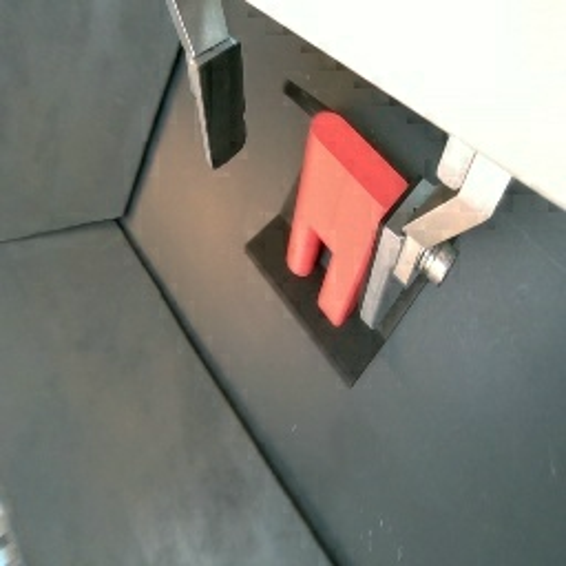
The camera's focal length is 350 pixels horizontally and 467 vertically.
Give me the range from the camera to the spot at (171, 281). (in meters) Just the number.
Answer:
0.39
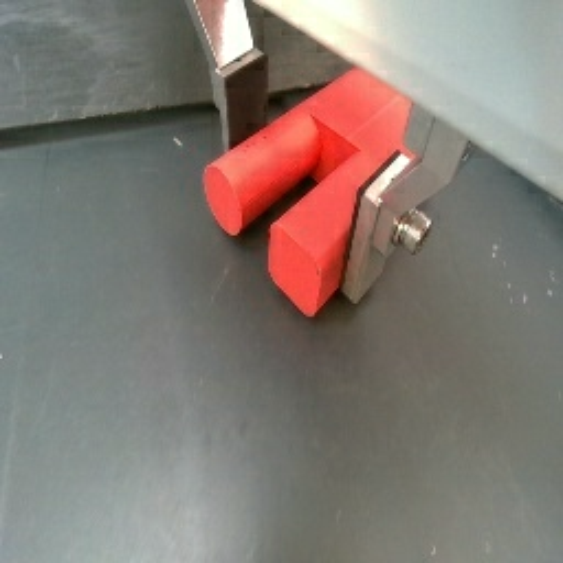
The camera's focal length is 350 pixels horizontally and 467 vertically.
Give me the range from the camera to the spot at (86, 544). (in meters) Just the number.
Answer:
0.09
